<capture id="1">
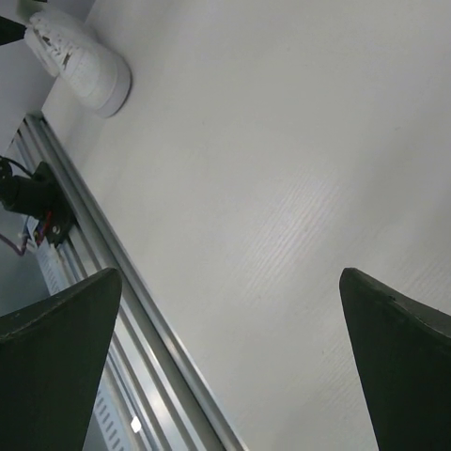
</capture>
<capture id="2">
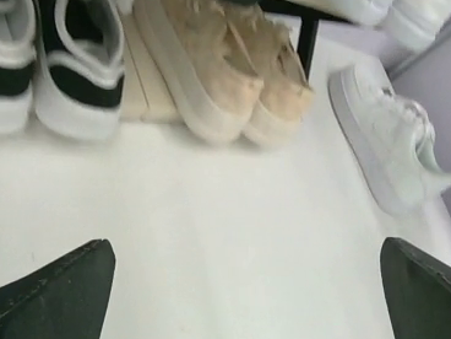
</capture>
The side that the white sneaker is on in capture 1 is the left.
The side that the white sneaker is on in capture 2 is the right.
